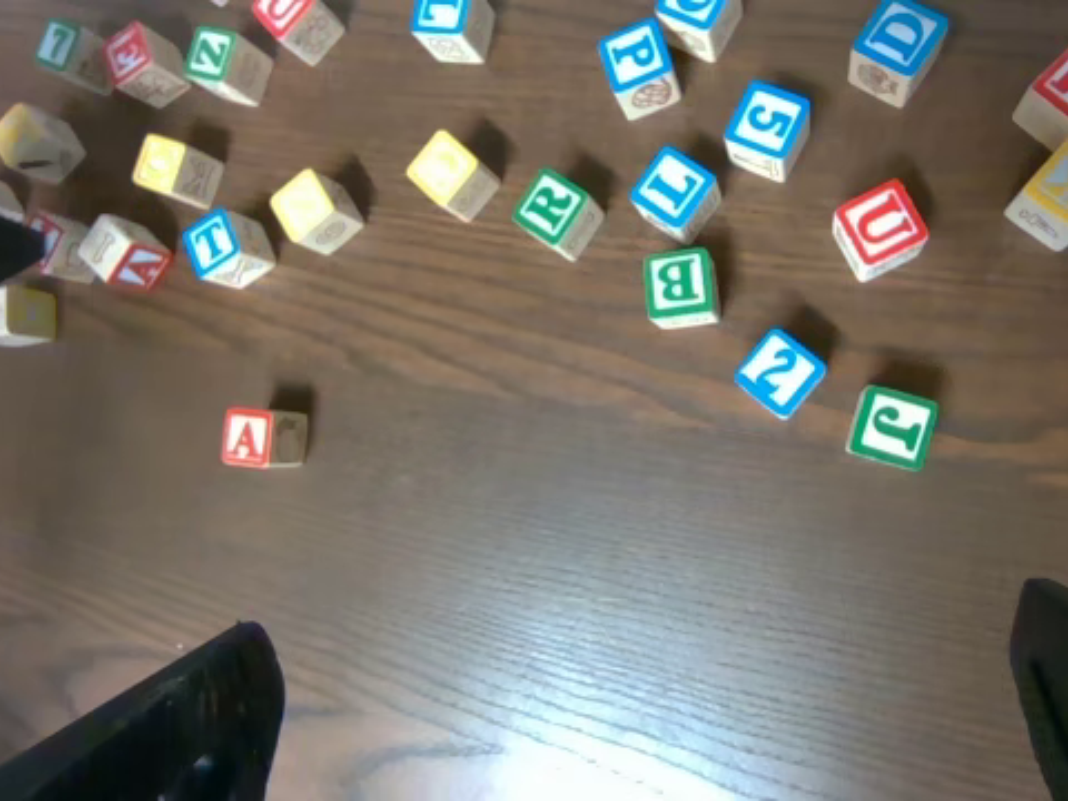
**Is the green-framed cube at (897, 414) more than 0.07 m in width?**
Nope

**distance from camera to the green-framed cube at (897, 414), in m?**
Approximately 0.302 m

